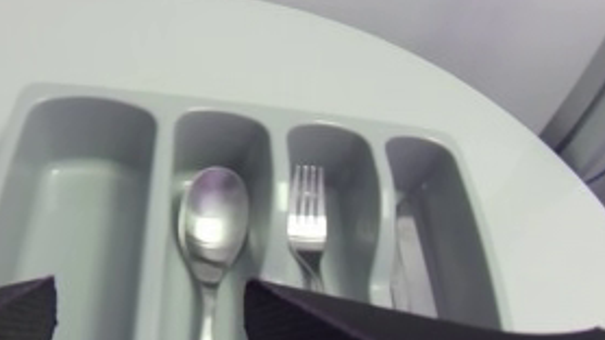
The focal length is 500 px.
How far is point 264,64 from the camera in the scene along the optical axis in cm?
42.3

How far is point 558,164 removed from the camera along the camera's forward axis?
47.4 centimetres

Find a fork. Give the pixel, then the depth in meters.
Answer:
(307, 201), 0.314 meters

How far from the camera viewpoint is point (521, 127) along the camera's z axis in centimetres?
49.3

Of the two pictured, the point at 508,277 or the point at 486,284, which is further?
the point at 508,277

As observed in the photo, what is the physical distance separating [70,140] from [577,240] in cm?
43.0

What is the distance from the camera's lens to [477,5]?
61.9 cm

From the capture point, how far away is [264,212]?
0.270 m

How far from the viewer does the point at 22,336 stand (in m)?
0.087

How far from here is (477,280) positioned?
0.927 ft

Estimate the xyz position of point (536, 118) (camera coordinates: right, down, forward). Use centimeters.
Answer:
(44.6, -8.9, 85.3)

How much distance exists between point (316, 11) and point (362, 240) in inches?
14.09

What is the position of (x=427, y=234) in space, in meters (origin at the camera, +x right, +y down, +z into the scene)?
(0.089, 0.044, 0.338)

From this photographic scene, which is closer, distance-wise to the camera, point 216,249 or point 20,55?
point 216,249

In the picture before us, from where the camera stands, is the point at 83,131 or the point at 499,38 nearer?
the point at 83,131

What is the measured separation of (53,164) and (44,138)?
0.077ft

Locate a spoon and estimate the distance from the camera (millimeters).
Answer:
(210,310), 262 millimeters

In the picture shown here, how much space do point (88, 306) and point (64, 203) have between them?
0.071 m

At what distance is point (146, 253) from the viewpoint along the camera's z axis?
0.215 m
